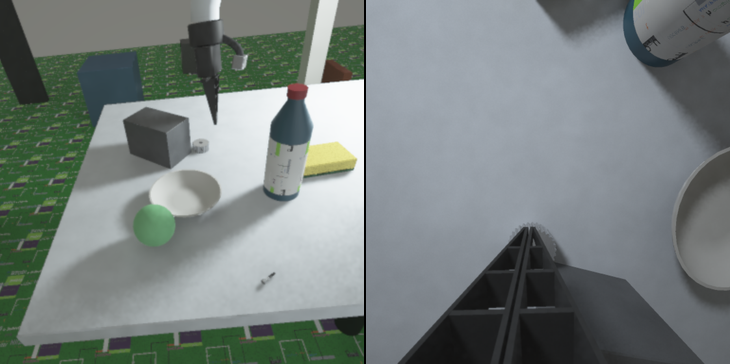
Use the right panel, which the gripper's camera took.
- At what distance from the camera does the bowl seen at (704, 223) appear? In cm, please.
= 21.4
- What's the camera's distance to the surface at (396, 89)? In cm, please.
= 15.6
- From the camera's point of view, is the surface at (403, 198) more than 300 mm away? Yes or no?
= No
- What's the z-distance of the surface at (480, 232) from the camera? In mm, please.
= 180
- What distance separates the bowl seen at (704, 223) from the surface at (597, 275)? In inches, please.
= 4.7
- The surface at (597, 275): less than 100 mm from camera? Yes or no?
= No
